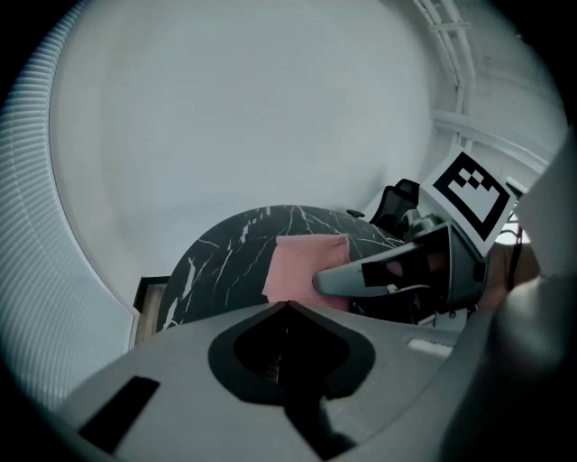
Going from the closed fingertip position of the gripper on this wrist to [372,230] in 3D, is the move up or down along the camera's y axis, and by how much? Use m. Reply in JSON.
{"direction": "up", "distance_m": 0.061}

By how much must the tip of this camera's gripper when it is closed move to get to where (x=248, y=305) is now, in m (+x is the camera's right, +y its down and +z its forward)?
(-0.067, 0.057, 0.076)

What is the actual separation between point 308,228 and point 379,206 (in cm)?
109.9

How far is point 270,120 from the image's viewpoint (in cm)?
55.1

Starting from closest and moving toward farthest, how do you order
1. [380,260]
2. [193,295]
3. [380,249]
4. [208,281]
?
[380,260] → [193,295] → [208,281] → [380,249]

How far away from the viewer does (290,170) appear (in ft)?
2.419

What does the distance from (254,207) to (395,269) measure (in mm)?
757

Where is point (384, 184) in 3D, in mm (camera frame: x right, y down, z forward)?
(941, -466, 1123)

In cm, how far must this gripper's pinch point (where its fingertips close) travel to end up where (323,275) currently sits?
3.3

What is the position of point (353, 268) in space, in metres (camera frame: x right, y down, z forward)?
(0.053, 0.029, 0.101)

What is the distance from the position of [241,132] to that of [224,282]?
2.139 ft

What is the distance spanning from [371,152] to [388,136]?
9.88 inches

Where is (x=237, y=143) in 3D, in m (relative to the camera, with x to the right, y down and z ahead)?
(-0.238, -0.420, 0.558)

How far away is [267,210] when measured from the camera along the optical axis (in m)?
0.482

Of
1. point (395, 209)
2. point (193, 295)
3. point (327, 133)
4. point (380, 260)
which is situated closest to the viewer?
point (380, 260)

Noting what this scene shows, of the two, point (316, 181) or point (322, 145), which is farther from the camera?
point (316, 181)

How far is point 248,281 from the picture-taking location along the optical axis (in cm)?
22.4

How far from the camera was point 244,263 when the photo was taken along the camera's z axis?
25.6 centimetres

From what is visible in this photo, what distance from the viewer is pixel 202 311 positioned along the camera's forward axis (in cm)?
15.8

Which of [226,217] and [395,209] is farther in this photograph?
[395,209]

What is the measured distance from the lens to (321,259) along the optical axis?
5.69 inches

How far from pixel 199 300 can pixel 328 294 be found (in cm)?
18.4

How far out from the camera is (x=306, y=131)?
2.102ft

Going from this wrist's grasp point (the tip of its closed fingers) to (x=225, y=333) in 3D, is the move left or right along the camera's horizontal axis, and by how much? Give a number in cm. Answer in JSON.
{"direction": "left", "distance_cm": 3.9}

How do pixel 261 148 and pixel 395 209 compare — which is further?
pixel 395 209

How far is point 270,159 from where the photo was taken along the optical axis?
0.660 meters

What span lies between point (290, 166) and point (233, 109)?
407mm
